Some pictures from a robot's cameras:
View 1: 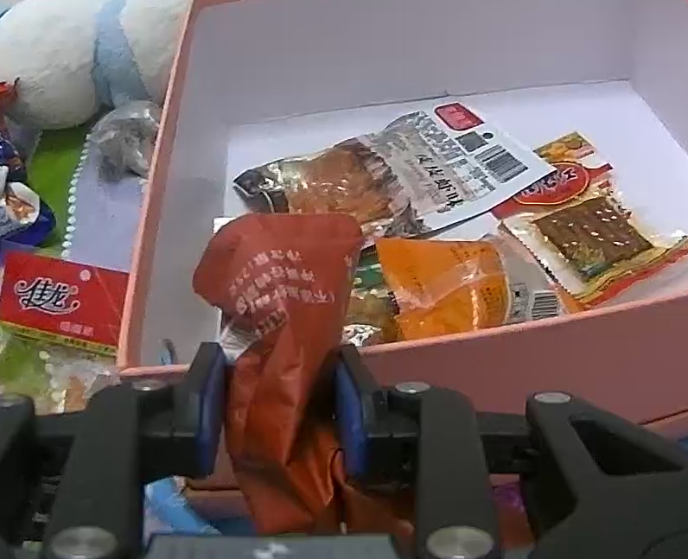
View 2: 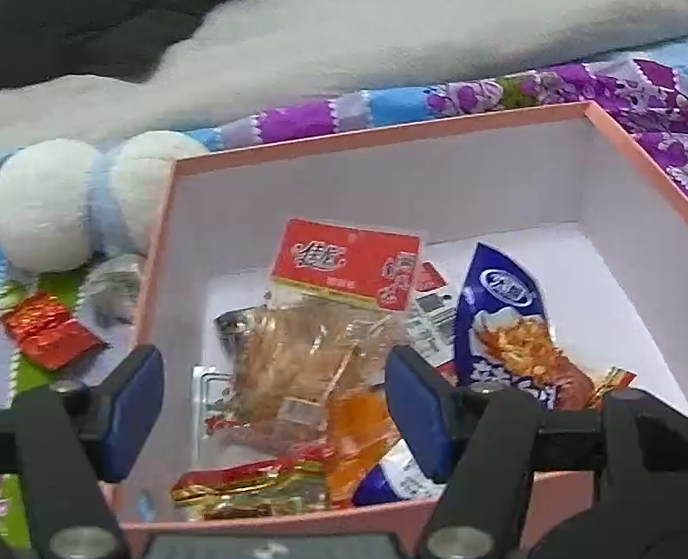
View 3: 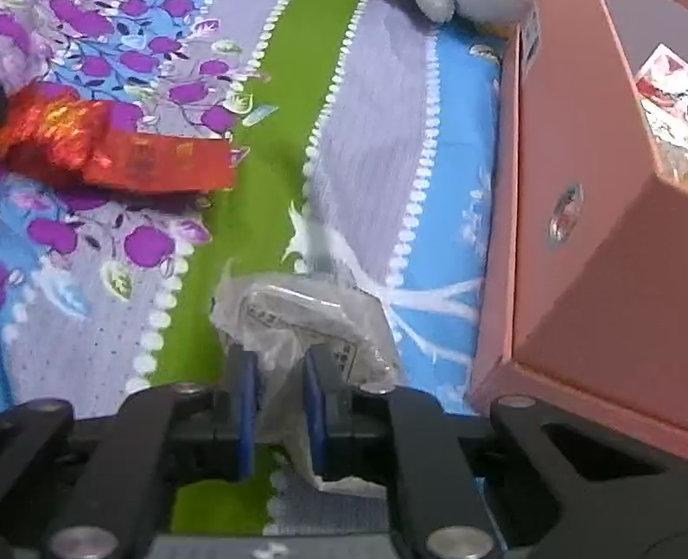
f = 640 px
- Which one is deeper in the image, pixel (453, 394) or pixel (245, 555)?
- Pixel (453, 394).
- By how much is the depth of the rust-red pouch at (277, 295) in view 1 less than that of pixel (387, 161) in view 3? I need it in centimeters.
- 19.2 centimetres.
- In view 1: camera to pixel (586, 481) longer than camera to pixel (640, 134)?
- No.
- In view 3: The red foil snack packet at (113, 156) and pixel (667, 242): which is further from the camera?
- The red foil snack packet at (113, 156).
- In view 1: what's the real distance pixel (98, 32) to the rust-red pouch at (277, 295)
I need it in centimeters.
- 40.5 centimetres.
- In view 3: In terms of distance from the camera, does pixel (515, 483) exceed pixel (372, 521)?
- No.
